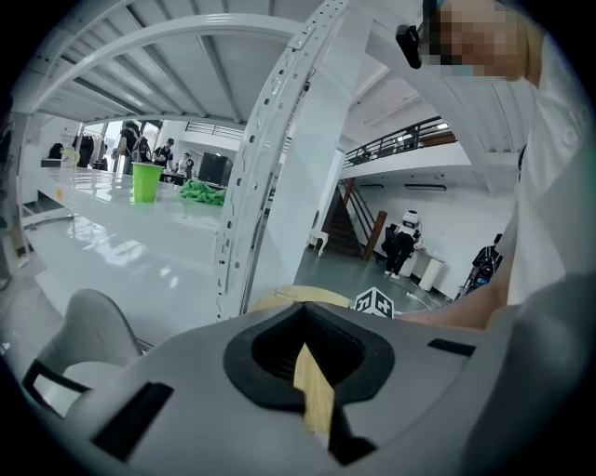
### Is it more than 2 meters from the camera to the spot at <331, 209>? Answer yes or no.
yes

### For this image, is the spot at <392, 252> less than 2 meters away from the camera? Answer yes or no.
no

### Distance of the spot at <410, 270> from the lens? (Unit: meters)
about 3.10 meters

